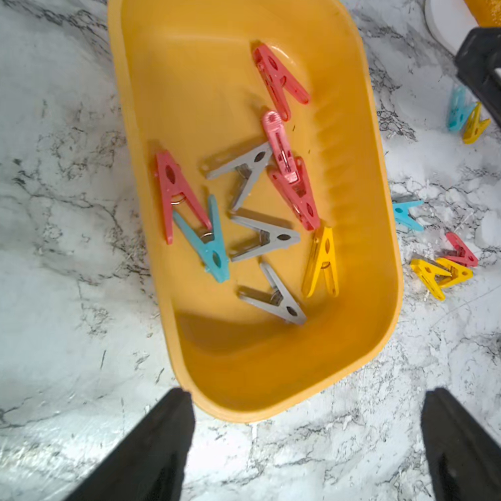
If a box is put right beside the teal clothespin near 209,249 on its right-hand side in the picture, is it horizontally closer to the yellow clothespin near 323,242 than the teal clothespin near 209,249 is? Yes
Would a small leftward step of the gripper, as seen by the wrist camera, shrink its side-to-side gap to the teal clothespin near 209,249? Yes
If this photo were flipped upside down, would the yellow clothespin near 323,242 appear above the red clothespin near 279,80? Yes
